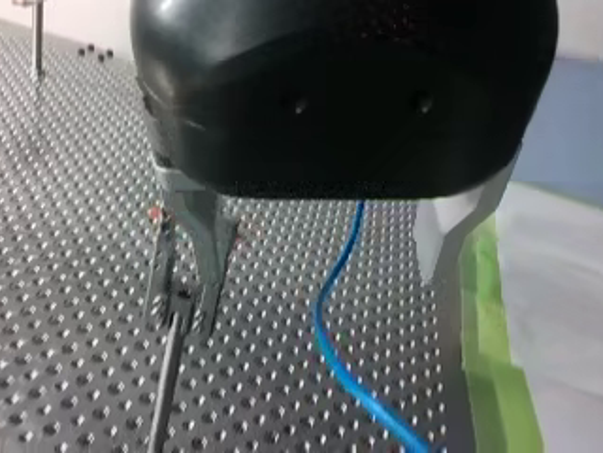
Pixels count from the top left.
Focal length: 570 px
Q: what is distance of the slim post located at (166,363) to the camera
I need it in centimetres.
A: 26.8 cm or so.
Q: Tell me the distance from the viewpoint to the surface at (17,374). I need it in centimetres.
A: Its depth is about 33.6 cm.
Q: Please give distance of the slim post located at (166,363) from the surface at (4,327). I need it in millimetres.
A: Best guess: 159 mm.
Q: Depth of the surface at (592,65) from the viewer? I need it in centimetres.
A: Around 118.9 cm.
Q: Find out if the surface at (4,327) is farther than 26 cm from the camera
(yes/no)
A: Yes
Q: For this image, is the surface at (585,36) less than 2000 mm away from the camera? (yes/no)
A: Yes
